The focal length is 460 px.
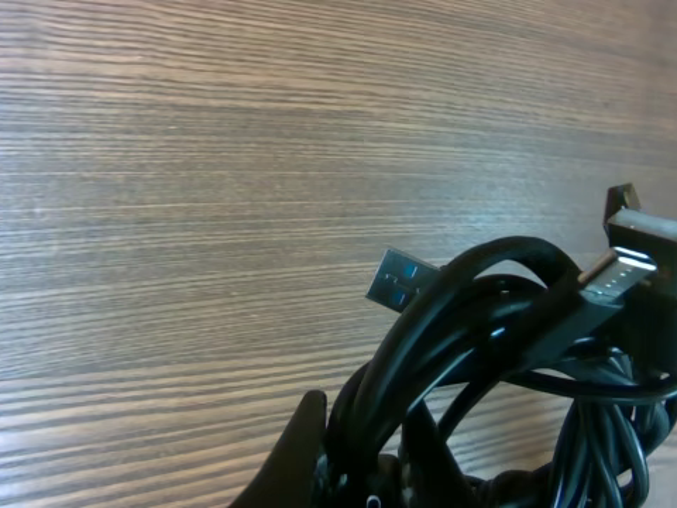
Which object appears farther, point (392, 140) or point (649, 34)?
point (649, 34)

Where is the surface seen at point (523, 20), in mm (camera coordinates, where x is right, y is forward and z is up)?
(112, 269, 141)

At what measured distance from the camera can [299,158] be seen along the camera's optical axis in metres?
0.232

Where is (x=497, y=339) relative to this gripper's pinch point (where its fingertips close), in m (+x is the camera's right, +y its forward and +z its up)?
(0.033, 0.011, 0.014)

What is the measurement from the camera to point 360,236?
0.810ft

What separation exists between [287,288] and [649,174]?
0.910 feet

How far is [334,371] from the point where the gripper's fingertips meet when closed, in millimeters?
158

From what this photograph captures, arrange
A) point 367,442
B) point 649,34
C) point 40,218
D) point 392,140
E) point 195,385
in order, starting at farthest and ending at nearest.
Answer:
point 649,34 > point 392,140 > point 195,385 > point 40,218 > point 367,442

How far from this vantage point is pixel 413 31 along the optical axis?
0.246 m

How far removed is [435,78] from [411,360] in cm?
20.0

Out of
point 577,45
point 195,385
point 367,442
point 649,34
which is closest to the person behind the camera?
point 367,442

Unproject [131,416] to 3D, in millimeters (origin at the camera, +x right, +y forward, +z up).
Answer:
(-96, 217, -76)

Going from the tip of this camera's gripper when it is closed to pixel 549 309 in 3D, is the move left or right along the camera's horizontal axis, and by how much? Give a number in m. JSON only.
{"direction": "right", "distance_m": 0.043}

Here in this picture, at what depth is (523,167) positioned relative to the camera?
280 mm

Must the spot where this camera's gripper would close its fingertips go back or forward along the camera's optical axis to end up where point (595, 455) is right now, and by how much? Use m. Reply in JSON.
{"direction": "forward", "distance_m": 0.023}

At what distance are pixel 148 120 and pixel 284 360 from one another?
5.16 inches

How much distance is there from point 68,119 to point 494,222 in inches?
8.91

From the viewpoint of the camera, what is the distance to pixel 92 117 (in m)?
0.199

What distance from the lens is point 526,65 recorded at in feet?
0.896

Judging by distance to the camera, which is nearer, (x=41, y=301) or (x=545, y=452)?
(x=41, y=301)

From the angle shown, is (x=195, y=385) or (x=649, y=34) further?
(x=649, y=34)

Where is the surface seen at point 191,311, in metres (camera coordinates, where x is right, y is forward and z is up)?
(-0.070, 0.221, -0.027)

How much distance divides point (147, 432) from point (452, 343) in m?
0.177

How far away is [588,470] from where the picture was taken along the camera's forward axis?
0.394ft

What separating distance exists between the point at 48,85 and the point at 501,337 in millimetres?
201

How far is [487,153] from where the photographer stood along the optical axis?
0.883 ft

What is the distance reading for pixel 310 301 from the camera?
0.791 feet
